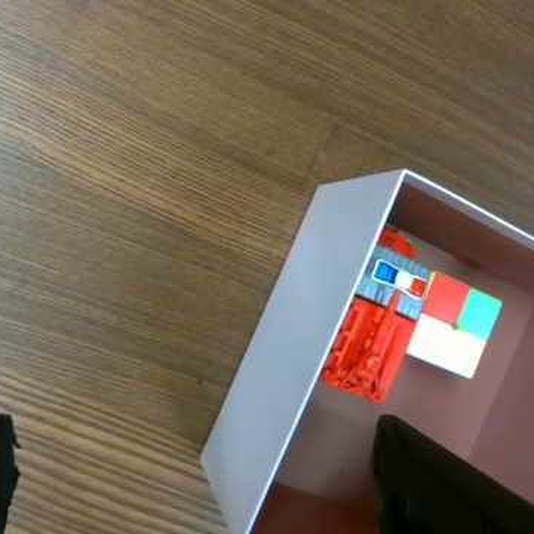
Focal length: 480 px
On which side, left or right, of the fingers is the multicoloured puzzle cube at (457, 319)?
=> Relative to the gripper, the multicoloured puzzle cube at (457, 319) is on the right.
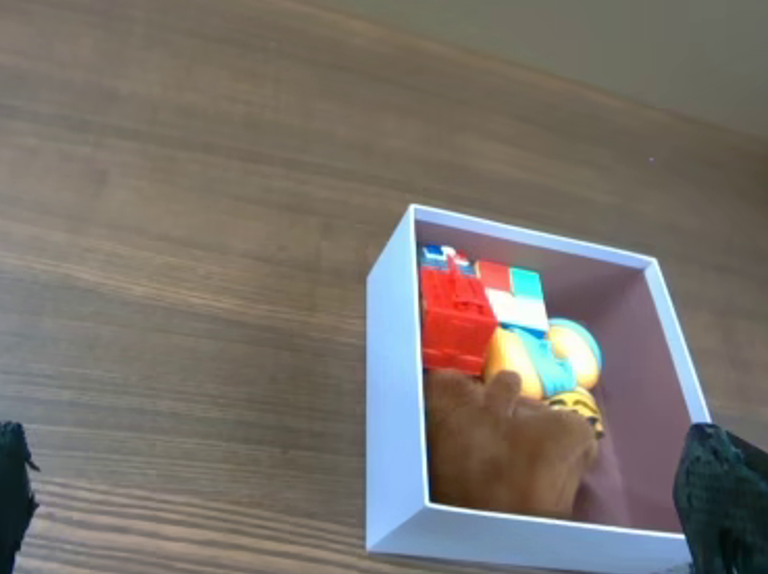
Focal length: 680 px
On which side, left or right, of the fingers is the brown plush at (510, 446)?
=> Relative to the gripper, the brown plush at (510, 446) is on the right.
